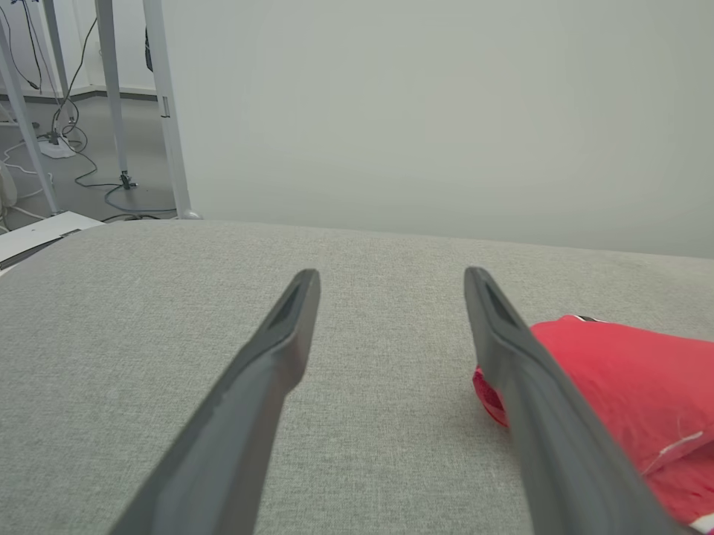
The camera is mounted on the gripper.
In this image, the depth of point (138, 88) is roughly 86.6 inches.
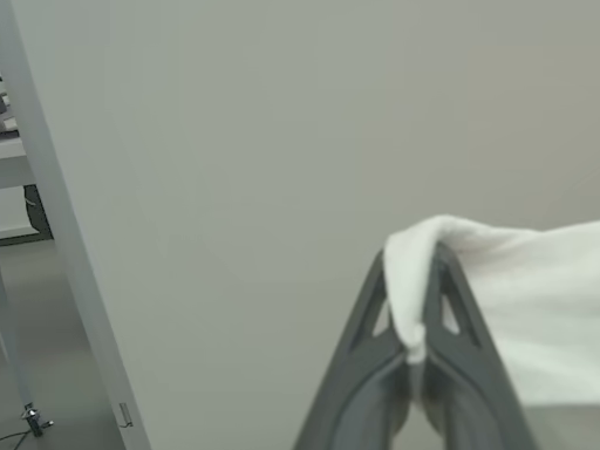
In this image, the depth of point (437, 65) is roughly 20.3 inches.
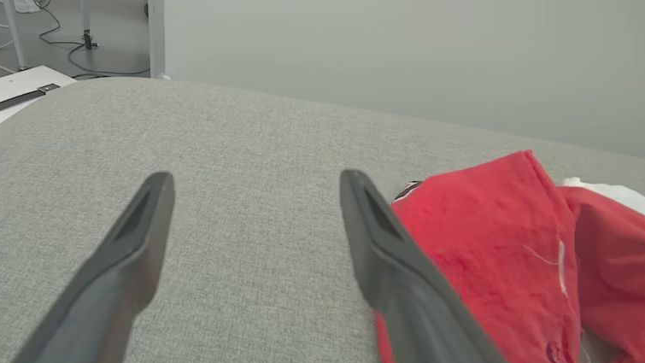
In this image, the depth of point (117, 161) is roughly 11.7 inches.
